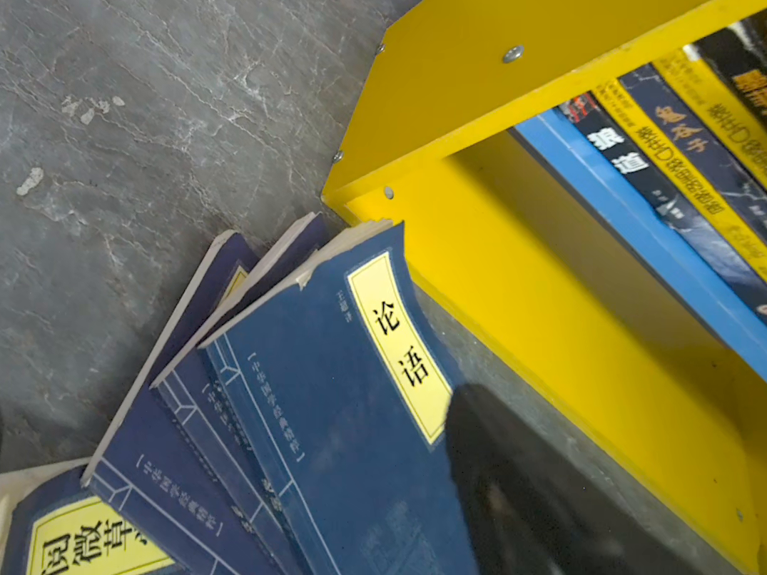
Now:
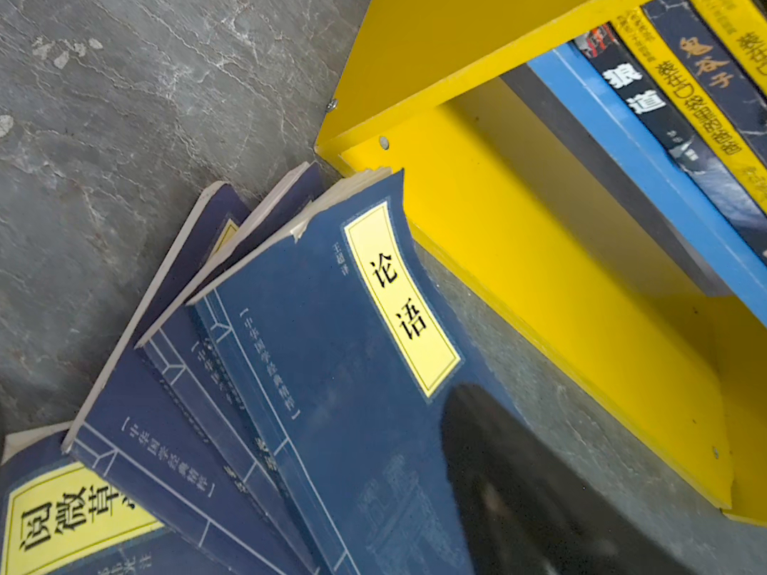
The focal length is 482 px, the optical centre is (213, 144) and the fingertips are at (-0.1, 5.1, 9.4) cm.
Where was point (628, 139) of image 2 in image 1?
[614, 198]
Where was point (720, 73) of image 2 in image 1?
[695, 138]
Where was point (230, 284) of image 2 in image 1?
[239, 328]
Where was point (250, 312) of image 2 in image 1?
[258, 356]
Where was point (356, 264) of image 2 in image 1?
[359, 311]
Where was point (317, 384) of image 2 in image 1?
[321, 428]
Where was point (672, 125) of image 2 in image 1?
[656, 185]
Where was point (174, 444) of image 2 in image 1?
[185, 482]
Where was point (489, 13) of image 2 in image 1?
[479, 78]
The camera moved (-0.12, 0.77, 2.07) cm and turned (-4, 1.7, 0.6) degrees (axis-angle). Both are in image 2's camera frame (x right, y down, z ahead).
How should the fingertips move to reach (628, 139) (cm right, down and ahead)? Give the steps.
Same point in image 1: (614, 198)
Lens distortion: small
Corrected for the turn = (614, 198) rotated by (4, -1.7, -0.6) degrees = (589, 159)
Shift in x = 589 - 628 = -39 px
Pixels from centre = 589 - 213 = 376 px
Depth = (focal length * move right - pixels from centre * move ahead) / shift = (482 * (-0.12) - 376 * 2.07) / (-39) = (-57.84 - 778.32) / (-39) = -836.16 / (-39) = 21.4 cm
Right of the camera = (x - centre x) * depth / focal length = (628 - 213) * 21.4 / 482 = 18.4 cm
Down from the camera = (y - centre y) * depth / focal length = (139 - 144) * 21.4 / 482 = -0.2 cm
Offset = (right, down, depth) - fingertips = (18.4, -0.2, 21.4) - (-0.1, 5.1, 9.4) = (18.5, -5.3, 12.0) cm
Between the fingers? no
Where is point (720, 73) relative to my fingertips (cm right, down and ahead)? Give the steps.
Same point in image 1: (695, 138)
Lens distortion: small
Corrected for the turn = (695, 138) rotated by (4, -1.7, -0.6) degrees = (669, 100)
Shift in x = 669 - 720 = -51 px
Pixels from centre = 669 - 213 = 456 px
Depth = (focal length * move right - pixels from centre * move ahead) / shift = (482 * (-0.12) - 456 * 2.07) / (-51) = (-57.84 - 943.92) / (-51) = -1001.76 / (-51) = 19.6 cm
Right of the camera ≈ 20.7 cm
Down from the camera ≈ -2.7 cm
Offset = (right, down, depth) - fingertips = (20.7, -2.7, 19.6) - (-0.1, 5.1, 9.4) = (20.8, -7.8, 10.2) cm
Between the fingers? no
